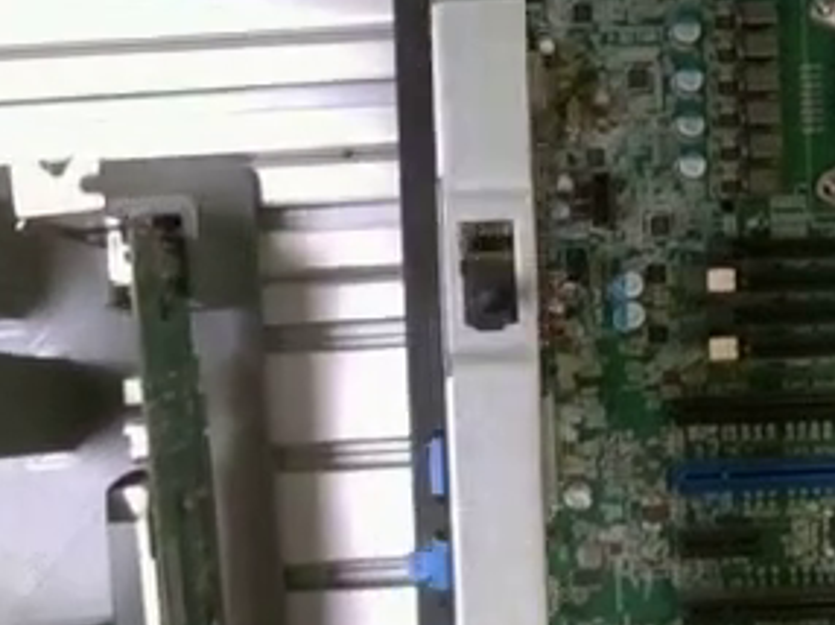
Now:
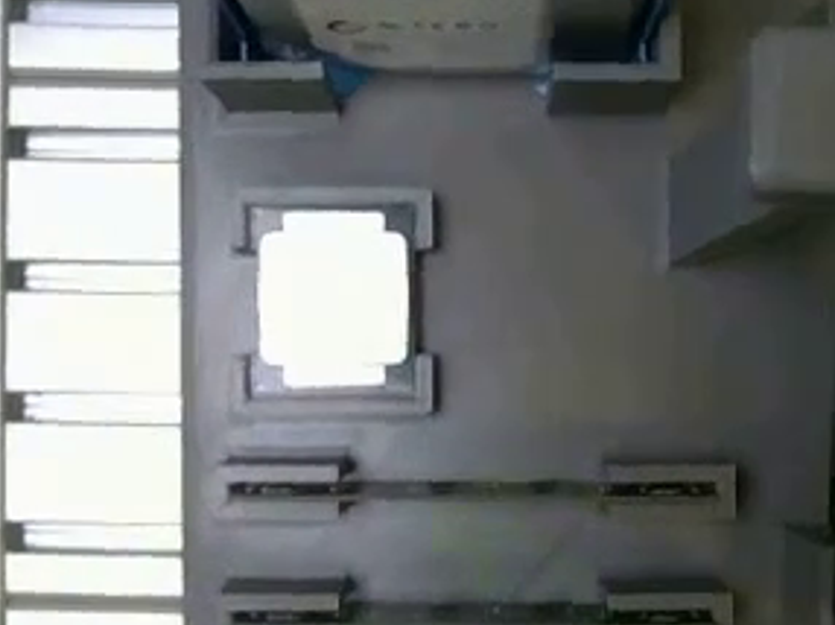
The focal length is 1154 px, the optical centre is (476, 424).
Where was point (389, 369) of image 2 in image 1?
out of view
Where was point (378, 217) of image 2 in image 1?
out of view
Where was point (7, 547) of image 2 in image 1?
out of view
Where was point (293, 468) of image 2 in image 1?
out of view
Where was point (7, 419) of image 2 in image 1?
out of view
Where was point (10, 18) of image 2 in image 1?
out of view
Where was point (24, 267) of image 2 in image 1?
out of view
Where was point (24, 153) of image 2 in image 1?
out of view
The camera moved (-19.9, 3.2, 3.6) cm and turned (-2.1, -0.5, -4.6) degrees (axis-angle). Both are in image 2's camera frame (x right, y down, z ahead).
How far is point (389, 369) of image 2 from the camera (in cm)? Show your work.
Match in image 1: out of view, so can't triangulate
Estimated depth: about 33.0 cm
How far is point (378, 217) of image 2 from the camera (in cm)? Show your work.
Match in image 1: out of view, so can't triangulate
Estimated depth: about 32.7 cm
